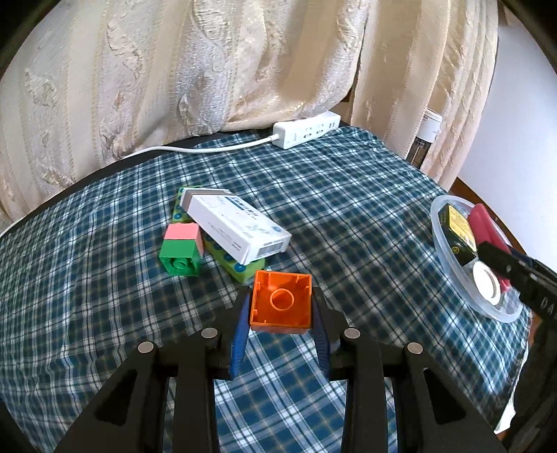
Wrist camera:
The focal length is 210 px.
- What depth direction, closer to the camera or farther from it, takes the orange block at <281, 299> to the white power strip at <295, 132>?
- Farther.
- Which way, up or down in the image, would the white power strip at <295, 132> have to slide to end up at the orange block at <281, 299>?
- Down.
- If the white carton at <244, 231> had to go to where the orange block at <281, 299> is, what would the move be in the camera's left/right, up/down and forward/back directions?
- 2.9 centimeters right, 3.8 centimeters down, 5.7 centimeters back.
